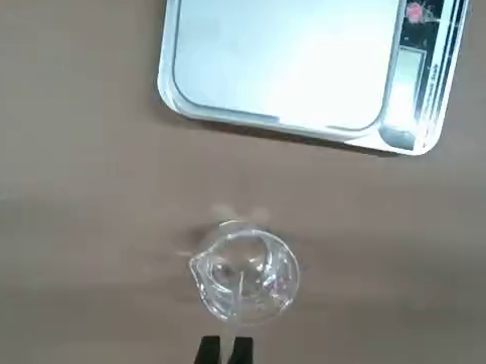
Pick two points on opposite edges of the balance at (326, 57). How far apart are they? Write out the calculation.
Actual size ≈ 20.3 cm
Edge pixels: (162, 38), (454, 72)
Apparent size = sqrt((454 - 162)^2 + (72 - 38)^2) = 294 px
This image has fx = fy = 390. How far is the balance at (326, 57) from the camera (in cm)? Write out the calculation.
Depth = focal length * actual size / apparent size = 390 * 20.3 / 294 = 26.9 cm
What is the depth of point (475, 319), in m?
0.336
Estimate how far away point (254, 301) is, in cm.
26.0
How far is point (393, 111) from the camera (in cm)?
27.6
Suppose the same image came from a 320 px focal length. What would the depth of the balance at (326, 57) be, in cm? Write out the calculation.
Depth = focal length * actual size / apparent size = 320 * 20.3 / 294 = 22.1 cm
